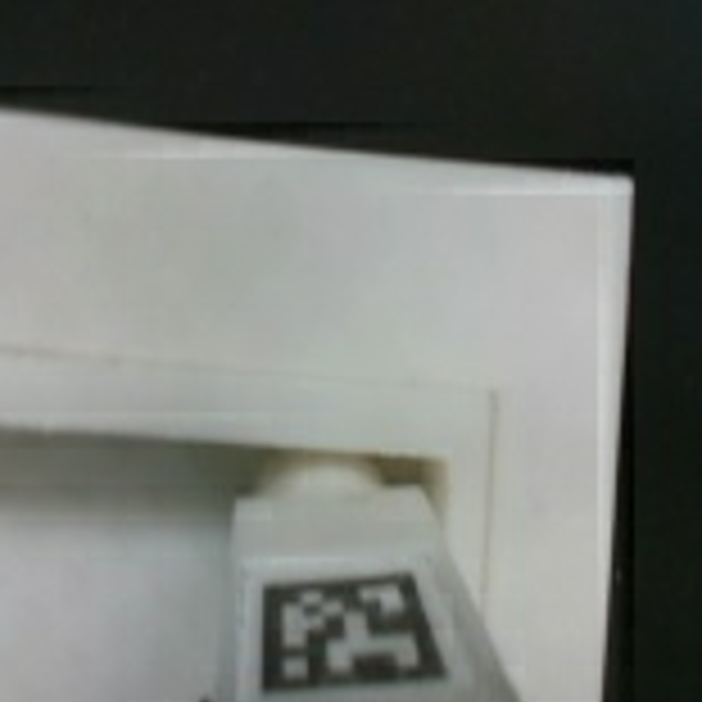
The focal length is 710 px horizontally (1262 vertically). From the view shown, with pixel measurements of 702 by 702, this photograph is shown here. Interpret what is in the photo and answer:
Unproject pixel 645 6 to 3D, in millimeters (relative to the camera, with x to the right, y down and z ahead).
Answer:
(57, -38, 145)

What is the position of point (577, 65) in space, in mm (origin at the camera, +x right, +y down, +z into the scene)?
(44, -31, 145)

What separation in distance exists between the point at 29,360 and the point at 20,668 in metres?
0.049

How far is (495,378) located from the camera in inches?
4.69

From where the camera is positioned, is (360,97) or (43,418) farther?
(360,97)

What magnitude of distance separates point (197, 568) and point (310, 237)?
2.03 inches

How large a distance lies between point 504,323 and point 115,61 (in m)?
0.078

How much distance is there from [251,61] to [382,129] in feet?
0.088

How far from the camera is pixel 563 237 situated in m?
0.119

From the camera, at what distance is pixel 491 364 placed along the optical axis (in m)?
0.119

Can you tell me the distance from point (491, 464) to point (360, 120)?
0.156ft

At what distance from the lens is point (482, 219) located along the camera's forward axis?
0.118m

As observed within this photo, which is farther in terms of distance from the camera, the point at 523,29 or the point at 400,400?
the point at 523,29

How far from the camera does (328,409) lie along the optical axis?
0.117m

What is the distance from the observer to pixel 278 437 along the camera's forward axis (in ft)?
0.382

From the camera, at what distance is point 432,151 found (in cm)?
14.4

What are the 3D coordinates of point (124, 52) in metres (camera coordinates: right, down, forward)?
(-0.044, -0.032, 0.137)

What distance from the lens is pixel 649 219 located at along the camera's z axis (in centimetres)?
14.9

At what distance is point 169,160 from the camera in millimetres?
112

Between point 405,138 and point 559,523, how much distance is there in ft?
0.169

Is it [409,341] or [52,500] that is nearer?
[409,341]
